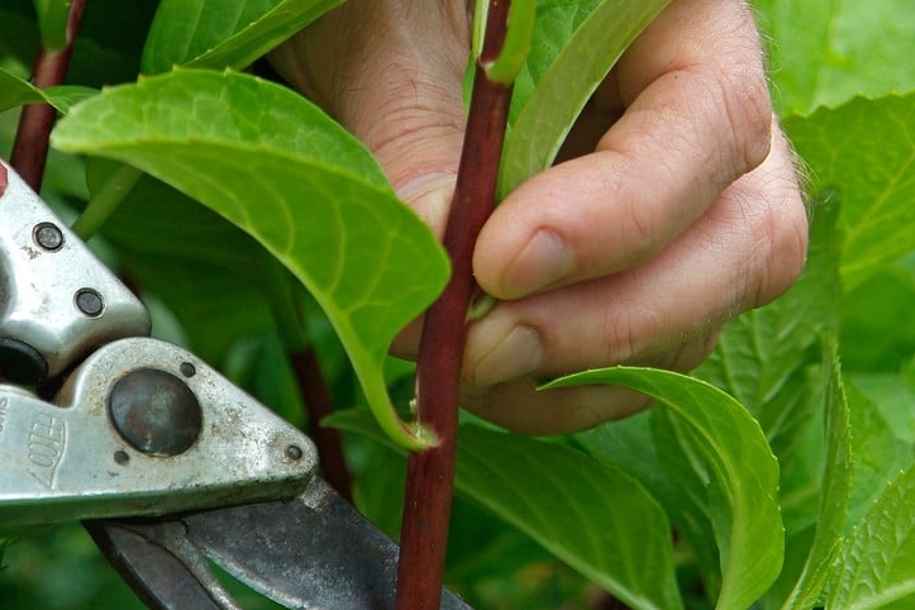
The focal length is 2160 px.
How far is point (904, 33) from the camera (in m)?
0.540
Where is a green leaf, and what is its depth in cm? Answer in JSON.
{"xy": [281, 199], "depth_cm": 31.6}
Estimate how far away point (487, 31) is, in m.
0.351
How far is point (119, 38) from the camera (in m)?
0.473
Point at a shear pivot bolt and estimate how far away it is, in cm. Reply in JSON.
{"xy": [155, 413], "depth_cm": 37.9}
